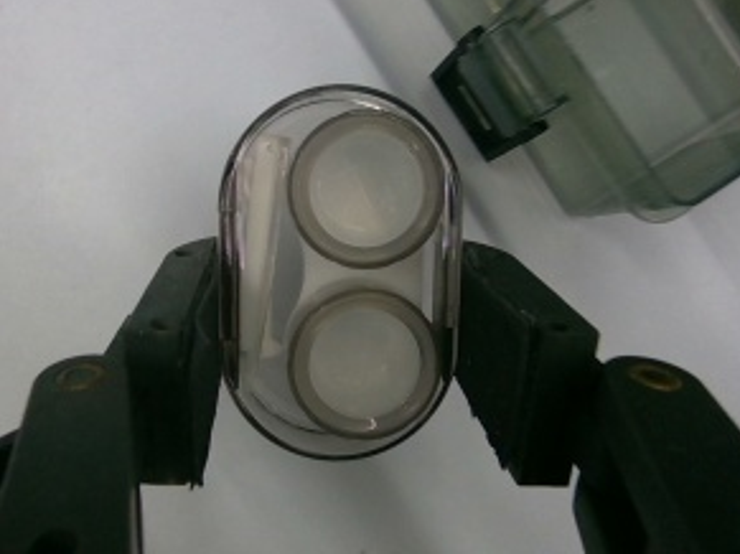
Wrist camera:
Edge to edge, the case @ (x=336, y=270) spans 3.5 centimeters.
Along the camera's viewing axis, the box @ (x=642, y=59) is 14.2 centimeters out.
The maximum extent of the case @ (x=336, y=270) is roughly 5.6 centimeters.
